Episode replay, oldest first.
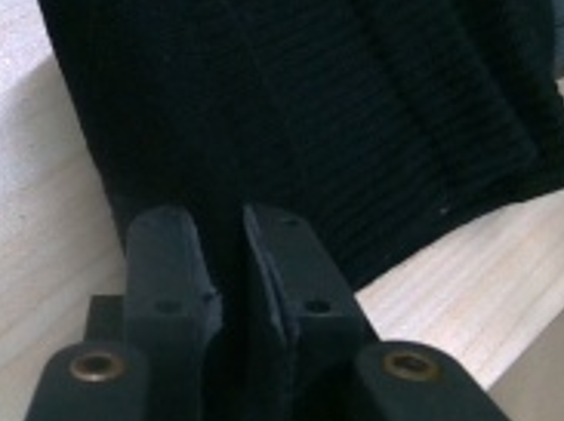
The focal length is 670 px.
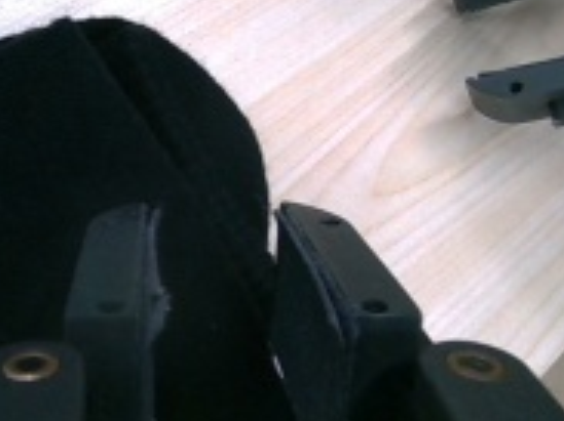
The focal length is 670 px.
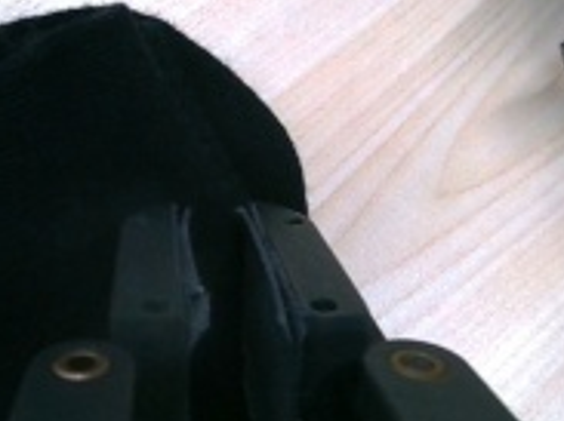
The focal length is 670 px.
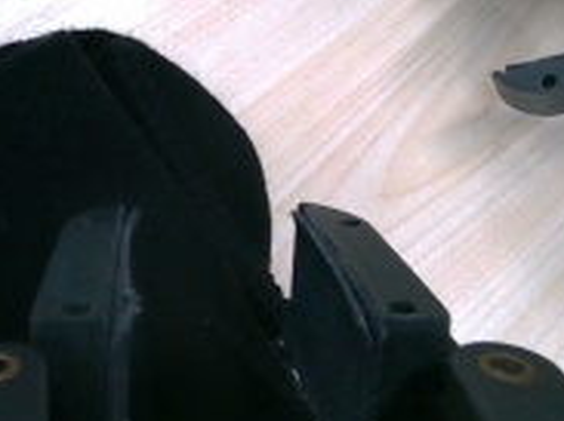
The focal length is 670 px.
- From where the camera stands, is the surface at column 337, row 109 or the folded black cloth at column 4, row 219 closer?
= folded black cloth at column 4, row 219
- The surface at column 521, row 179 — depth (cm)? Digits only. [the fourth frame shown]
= 19.6
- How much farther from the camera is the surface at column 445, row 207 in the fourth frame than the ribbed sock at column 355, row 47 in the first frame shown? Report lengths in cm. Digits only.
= 2.4
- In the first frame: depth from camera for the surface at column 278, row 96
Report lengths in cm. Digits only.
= 13.7
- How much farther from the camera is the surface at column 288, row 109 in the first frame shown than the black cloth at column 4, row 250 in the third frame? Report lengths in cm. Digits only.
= 4.6
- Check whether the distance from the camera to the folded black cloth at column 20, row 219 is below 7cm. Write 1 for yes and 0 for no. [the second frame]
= 0
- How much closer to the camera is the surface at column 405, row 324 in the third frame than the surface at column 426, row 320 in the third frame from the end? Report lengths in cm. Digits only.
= 4.2
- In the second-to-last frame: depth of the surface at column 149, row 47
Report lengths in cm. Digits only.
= 10.2
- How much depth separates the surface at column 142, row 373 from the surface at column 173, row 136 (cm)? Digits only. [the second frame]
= 3.6
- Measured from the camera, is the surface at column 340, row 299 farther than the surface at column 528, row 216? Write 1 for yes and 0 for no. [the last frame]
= 0
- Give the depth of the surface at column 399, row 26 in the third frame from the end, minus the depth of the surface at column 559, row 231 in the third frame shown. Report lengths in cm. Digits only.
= 3.4
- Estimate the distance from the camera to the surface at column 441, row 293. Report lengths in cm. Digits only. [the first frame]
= 18.6
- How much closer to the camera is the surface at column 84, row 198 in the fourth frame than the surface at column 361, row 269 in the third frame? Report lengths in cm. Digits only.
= 4.9
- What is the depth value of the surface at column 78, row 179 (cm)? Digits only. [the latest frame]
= 9.7
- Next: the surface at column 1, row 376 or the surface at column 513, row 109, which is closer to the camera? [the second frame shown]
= surface at column 1, row 376
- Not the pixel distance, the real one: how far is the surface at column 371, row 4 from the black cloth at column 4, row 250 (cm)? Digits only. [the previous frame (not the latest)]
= 9.9
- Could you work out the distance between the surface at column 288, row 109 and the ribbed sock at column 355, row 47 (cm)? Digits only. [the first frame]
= 3.1
